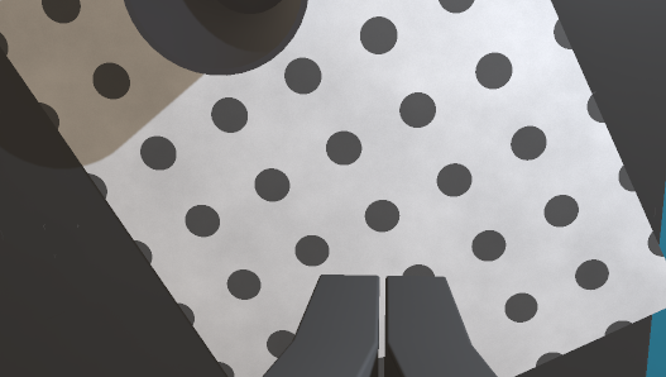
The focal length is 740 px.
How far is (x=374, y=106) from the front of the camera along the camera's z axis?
0.451 m

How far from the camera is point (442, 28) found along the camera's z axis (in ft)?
1.423

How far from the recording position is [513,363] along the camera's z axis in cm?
51.0

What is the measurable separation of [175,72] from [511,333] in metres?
0.278

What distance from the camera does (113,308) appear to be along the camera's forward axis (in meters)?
0.506

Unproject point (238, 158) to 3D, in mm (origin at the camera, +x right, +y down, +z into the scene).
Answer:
(-59, -19, 465)

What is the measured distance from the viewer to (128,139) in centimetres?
46.3

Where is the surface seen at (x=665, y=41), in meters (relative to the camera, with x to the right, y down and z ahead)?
(0.198, -0.088, 0.433)

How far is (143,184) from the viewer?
47.3cm

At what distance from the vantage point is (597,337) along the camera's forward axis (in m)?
0.501

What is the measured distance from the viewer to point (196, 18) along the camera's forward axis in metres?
0.388

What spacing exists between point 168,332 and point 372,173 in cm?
17.7

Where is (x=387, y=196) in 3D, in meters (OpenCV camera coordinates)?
(0.035, 0.005, 0.471)

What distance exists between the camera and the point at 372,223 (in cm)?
47.8
